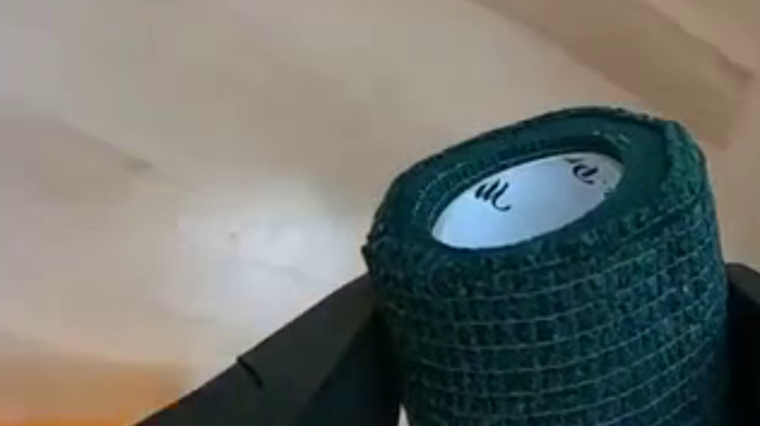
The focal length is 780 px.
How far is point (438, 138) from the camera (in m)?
0.190
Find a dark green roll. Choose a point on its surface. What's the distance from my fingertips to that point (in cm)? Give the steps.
Where the fingertips would meet: at (564, 293), depth: about 11.0 cm
Dark green roll: at (559, 328), depth: about 7.9 cm
Ahead = object depth - fingertip depth = 7.9 - 11.0 = -3.1 cm
Right of the fingertips: about -0.3 cm
Down from the fingertips: about -0.2 cm
Straight-line distance = sqrt(ahead^2 + right^2 + down^2) = sqrt((-3.1)^2 + (-0.3)^2 + (-0.2)^2) = 3.1 cm
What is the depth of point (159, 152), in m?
0.170
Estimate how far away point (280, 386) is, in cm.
6.9
